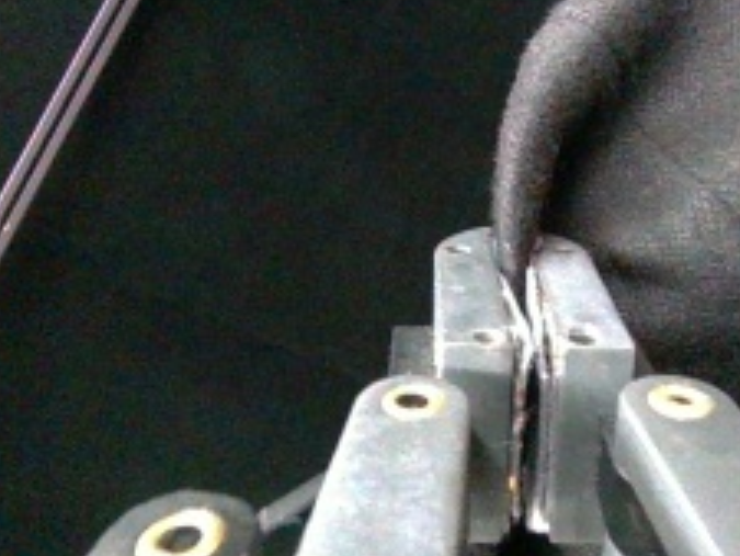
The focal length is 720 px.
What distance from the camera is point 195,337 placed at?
125.2cm

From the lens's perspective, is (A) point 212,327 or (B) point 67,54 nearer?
(B) point 67,54

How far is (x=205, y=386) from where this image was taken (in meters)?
1.275

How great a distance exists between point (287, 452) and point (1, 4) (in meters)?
0.857

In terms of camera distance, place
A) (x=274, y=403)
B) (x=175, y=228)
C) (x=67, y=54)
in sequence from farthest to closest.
1. (x=274, y=403)
2. (x=175, y=228)
3. (x=67, y=54)

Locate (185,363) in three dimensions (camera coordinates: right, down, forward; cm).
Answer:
(-30.6, 14.3, 125.4)

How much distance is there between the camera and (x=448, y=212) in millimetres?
1398

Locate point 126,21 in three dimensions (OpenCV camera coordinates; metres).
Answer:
(-0.364, -0.388, 1.099)

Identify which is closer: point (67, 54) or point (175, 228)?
point (67, 54)

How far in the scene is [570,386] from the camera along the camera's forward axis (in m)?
0.081

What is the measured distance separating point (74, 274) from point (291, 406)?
1.430 ft

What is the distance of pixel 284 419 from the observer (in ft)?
4.398

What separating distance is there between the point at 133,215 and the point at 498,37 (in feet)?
2.491

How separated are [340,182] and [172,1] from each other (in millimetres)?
402

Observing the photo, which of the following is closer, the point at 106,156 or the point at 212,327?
the point at 106,156

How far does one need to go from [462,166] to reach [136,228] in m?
0.607

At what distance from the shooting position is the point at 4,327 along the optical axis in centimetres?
113.5

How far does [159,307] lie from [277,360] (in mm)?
228

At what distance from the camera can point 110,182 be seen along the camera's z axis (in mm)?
1153

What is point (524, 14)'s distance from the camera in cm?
139.2

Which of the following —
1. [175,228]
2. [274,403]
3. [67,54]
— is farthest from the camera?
[274,403]

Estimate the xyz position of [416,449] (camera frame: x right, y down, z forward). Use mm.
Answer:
(5, 16, 69)

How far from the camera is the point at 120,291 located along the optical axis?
3.903 ft
